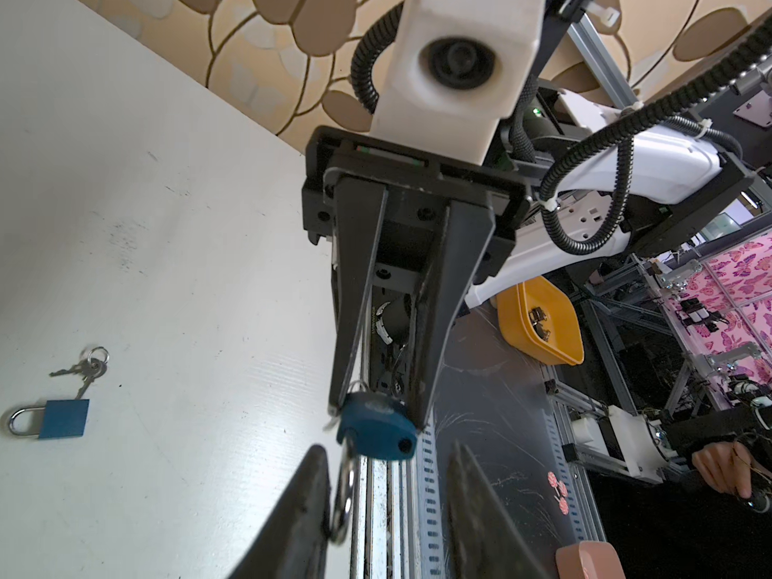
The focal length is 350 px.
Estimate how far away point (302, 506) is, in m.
0.071
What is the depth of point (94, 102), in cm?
39.7
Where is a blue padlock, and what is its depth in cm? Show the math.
Pixel: (375, 424)
Opposite edges: (340, 419), (417, 433)
Apparent span = √((417 − 340)² + (433 − 419)²) = 78 px
Actual span ≈ 2.4 cm
Depth = focal length × actual span / apparent span = 350 × 2.4 / 78 = 10.8 cm
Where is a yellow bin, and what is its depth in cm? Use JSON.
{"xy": [544, 320], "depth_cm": 87.7}
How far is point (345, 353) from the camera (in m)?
0.119
